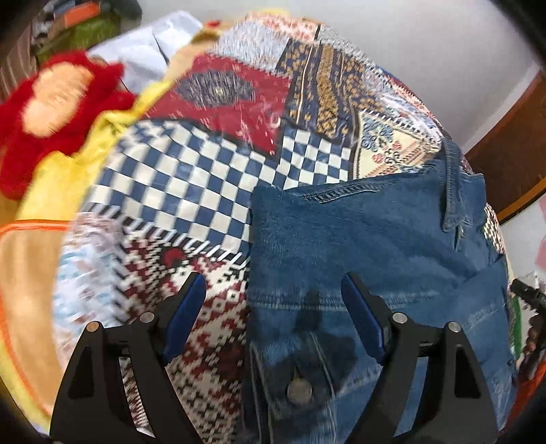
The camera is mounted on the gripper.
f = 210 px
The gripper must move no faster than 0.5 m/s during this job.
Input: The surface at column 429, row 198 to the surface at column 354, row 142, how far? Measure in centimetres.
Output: 11.4 cm
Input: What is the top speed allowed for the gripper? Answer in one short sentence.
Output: The top speed allowed is 0.5 m/s.
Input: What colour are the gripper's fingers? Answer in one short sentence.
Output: The gripper's fingers are black.
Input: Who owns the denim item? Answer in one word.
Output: Unknown
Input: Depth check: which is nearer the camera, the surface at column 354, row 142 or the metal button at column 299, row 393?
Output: the metal button at column 299, row 393
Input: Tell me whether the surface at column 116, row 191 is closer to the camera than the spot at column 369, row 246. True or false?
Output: true
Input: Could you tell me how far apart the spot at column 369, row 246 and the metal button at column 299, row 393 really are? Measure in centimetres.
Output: 13.1 cm
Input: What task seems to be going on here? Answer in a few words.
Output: Handling or folding clothes
